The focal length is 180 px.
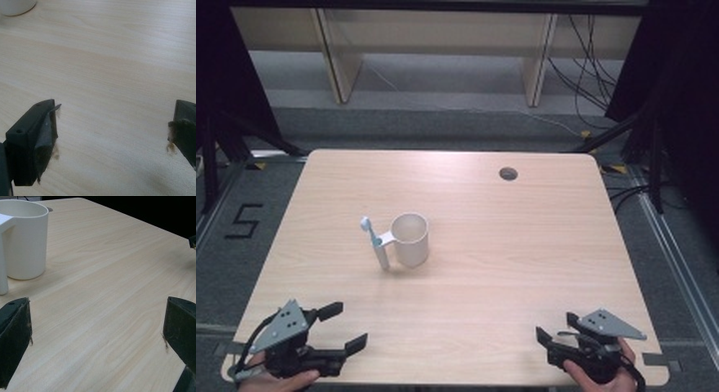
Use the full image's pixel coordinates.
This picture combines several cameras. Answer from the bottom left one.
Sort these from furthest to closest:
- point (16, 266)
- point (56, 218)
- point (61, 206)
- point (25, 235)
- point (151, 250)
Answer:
point (61, 206) → point (56, 218) → point (151, 250) → point (16, 266) → point (25, 235)

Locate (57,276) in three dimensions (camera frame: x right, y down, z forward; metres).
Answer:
(-0.067, -0.029, 0.290)

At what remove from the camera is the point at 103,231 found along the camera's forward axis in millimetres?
480

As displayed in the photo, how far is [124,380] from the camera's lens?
182mm

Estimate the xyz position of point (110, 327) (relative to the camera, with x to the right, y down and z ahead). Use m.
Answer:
(0.016, 0.044, 0.230)

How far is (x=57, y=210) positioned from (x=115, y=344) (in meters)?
0.491

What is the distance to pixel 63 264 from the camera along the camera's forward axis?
32.1cm

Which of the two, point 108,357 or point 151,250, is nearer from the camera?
point 108,357

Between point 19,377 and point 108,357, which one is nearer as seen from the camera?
point 19,377

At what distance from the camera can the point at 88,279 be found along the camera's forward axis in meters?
0.302

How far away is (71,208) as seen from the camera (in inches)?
23.28

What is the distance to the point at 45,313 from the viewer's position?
0.735 ft

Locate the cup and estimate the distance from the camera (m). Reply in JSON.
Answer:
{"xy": [21, 238], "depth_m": 0.218}

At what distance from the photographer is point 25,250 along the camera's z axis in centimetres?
23.3

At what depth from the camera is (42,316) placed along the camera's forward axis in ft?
0.722

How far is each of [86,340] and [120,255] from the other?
23.9 cm

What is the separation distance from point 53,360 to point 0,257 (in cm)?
13.0

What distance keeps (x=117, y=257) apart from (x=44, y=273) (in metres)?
0.164
